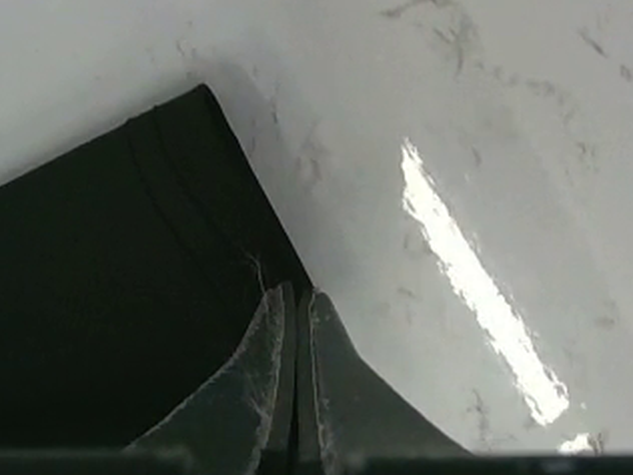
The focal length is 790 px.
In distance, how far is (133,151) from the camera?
0.552 feet

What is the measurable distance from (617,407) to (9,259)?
0.14m

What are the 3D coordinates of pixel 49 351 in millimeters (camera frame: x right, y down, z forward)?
(-61, 26, 180)

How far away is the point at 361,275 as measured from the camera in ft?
0.58

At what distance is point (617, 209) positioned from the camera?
174mm

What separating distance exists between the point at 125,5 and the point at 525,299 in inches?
4.31

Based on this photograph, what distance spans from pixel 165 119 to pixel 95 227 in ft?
0.10

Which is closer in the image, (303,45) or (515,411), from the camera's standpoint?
(303,45)

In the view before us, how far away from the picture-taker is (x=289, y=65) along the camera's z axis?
16.6cm

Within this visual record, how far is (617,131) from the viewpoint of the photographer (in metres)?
0.17

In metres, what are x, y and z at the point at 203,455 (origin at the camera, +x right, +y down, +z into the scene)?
(-0.011, 0.021, 0.077)

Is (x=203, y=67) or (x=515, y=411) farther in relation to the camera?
(x=515, y=411)

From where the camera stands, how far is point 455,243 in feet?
0.58

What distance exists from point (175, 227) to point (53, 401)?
0.169ft

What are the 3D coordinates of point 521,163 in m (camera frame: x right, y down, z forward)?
(0.045, -0.016, 0.171)

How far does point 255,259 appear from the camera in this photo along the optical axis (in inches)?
6.91

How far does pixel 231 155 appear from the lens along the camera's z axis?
169 mm

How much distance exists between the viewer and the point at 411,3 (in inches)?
6.41

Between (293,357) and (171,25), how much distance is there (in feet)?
0.28

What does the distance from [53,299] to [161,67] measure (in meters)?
0.06
